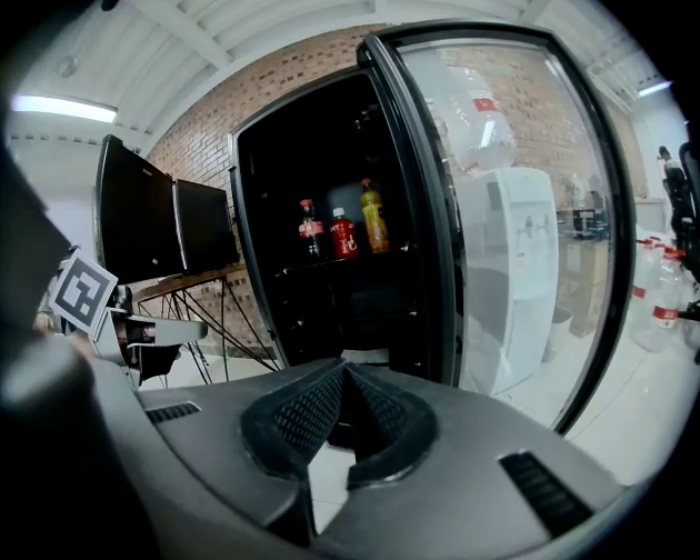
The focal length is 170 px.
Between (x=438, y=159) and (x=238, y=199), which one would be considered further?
(x=238, y=199)

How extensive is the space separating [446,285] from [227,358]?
1805mm

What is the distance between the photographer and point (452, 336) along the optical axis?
19.4cm

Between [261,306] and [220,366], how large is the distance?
1.407 meters

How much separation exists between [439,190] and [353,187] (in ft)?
1.267

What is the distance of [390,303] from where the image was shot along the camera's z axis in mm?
608

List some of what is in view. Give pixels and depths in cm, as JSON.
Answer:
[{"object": "cola bottle", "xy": [309, 231], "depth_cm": 37.8}, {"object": "red bottle", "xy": [343, 233], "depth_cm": 44.1}, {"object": "yellow bottle", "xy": [373, 217], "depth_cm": 45.2}]

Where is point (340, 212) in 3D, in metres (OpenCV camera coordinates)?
(-0.027, -0.188, 0.449)

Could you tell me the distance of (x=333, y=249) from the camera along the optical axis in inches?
17.86

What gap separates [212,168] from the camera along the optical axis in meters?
0.869

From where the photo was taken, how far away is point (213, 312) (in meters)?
1.203

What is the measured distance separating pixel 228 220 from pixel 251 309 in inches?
24.72

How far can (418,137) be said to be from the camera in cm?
15.0

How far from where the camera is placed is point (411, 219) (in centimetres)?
23.8

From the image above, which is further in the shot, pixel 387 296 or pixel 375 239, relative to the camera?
pixel 387 296

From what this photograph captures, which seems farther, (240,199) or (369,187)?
(369,187)

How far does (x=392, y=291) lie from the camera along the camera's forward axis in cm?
59.4

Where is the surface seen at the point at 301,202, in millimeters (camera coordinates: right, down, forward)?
(-120, -191, 385)
